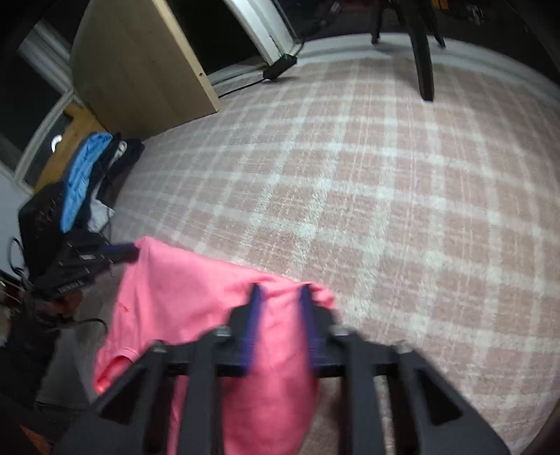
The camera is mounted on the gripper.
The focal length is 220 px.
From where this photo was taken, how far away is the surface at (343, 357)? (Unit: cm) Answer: Close to 6.6 centimeters.
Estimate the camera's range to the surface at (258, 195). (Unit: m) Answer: It's 0.166 meters away.
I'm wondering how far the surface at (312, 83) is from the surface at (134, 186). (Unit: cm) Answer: Around 33.2 centimeters.
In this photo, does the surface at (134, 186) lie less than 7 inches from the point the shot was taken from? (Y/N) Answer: N
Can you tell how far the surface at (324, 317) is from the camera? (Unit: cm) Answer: I'd estimate 9.1 centimeters.
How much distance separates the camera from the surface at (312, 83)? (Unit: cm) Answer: It's roughly 20.8 centimeters from the lens.
